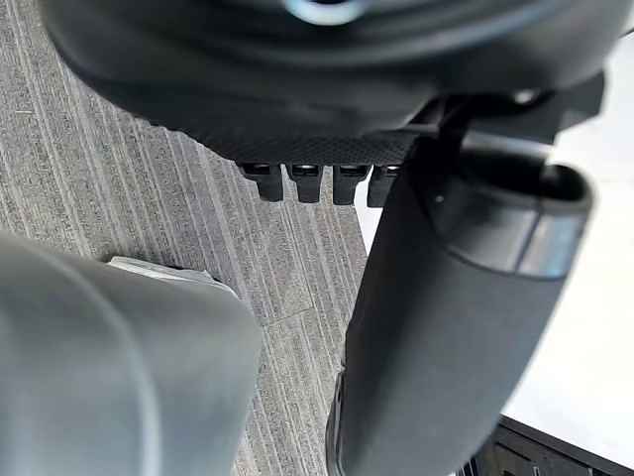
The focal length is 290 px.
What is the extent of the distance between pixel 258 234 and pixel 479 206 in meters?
0.527

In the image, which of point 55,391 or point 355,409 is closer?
point 355,409

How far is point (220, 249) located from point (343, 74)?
0.511 m

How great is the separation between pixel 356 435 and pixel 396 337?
28 mm

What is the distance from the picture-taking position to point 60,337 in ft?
0.463

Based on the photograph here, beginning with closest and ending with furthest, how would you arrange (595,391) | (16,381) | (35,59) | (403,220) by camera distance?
(403,220) → (16,381) → (595,391) → (35,59)

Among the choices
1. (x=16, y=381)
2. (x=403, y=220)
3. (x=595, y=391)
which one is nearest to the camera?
(x=403, y=220)

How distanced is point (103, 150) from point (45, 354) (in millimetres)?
437

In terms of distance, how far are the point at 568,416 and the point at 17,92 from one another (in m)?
0.855

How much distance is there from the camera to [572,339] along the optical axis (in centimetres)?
32.9

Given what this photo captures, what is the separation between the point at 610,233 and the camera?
0.903 ft

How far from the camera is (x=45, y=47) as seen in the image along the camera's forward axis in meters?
0.423

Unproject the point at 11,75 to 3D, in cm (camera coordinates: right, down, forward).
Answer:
(-46.5, -25.5, 40.8)

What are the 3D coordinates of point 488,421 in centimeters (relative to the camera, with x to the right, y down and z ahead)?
(2.9, 3.1, 5.5)

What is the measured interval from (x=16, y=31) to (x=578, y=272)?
2.651ft

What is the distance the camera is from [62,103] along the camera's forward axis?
431mm

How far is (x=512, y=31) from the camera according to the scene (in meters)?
0.037

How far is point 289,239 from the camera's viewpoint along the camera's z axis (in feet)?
1.865

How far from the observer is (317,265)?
0.590 meters

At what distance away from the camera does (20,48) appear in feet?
1.351

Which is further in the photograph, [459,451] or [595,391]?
[595,391]

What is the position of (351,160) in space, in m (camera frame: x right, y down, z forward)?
(0.006, -0.027, 0.087)

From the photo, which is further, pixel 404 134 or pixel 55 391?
pixel 55 391
